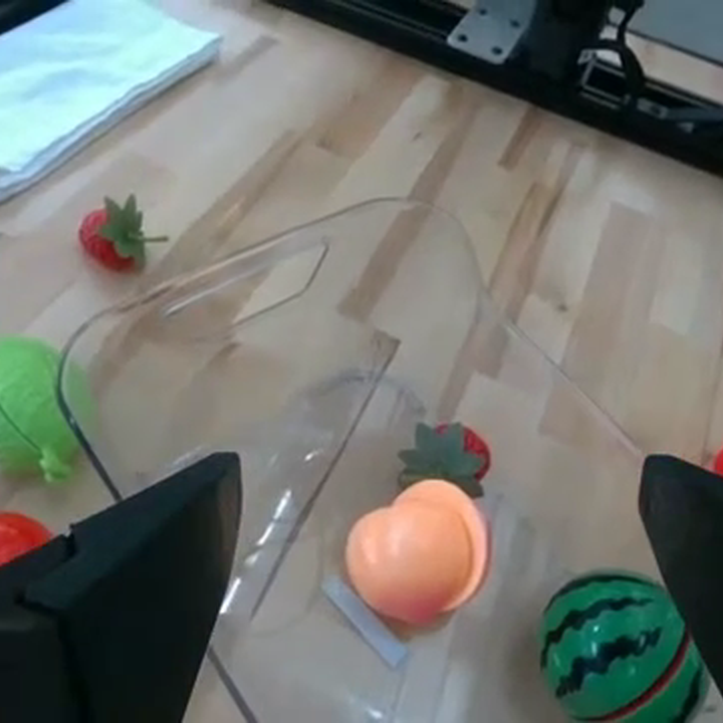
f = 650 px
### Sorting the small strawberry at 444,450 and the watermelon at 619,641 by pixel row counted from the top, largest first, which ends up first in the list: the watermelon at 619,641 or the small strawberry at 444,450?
The watermelon

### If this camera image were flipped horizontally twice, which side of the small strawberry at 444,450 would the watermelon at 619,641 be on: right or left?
Right

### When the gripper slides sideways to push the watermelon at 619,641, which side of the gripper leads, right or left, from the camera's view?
Right

